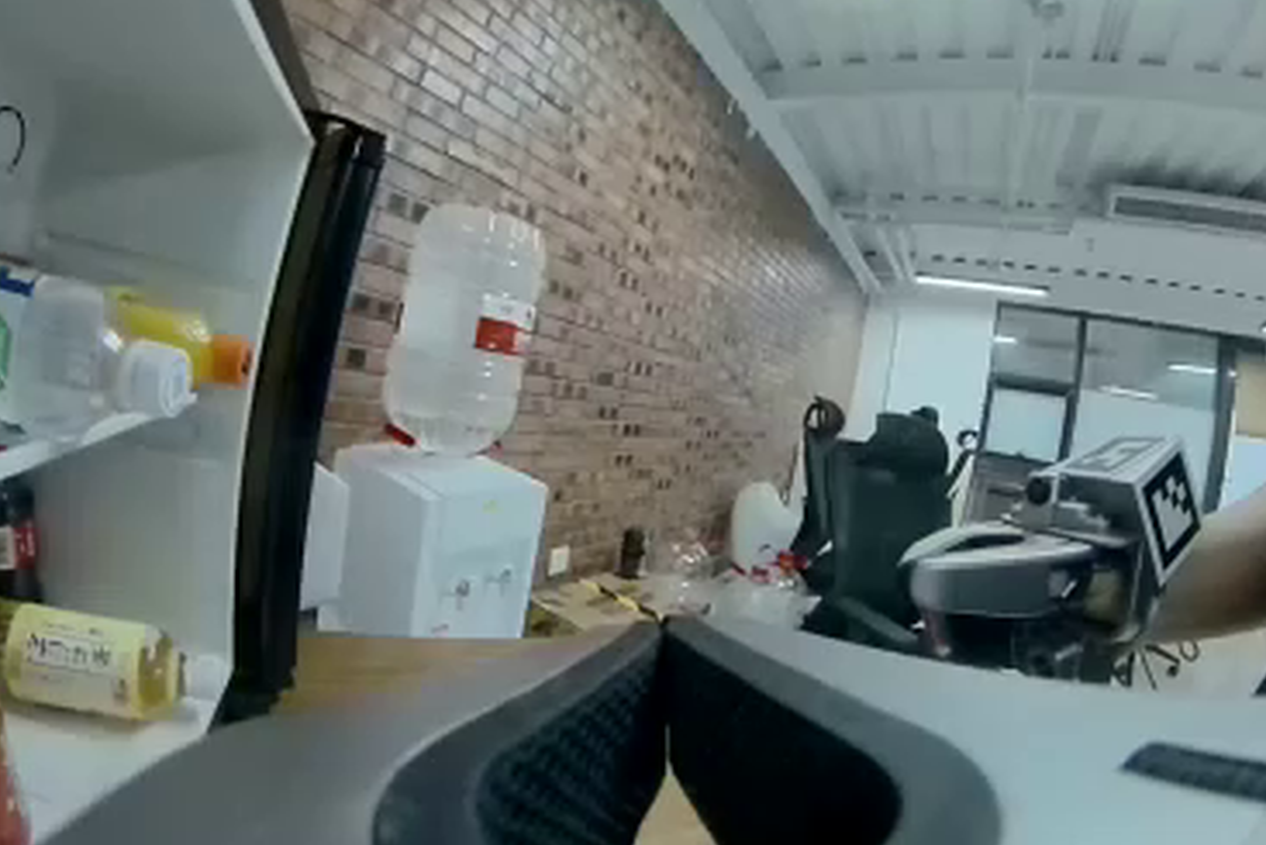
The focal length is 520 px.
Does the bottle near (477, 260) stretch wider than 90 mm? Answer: yes
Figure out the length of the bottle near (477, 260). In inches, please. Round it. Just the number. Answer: 17
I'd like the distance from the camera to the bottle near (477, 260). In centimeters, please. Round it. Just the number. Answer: 90
